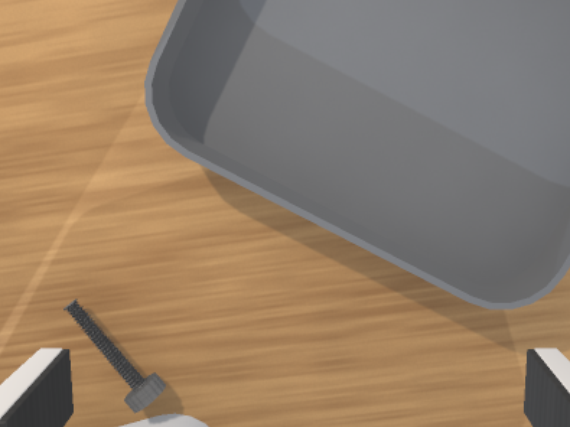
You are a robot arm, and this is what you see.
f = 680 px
distance from camera to the tray at column 420, row 85 (cm) ... 22.5
depth of the bolt at column 120, row 362 (cm) ... 24.8
depth at pixel column 95, row 271 (cm) ... 25.1
lens-to-pixel column 129, row 157 distance (cm) ... 24.1
camera range to pixel column 293, row 378 (cm) ... 25.3
depth at pixel column 357, row 129 (cm) ... 22.9
est. distance the tray at column 420, row 85 to the bolt at column 120, row 362 (cm) ... 14.3
pixel column 266, row 168 camera range (cm) ... 23.5
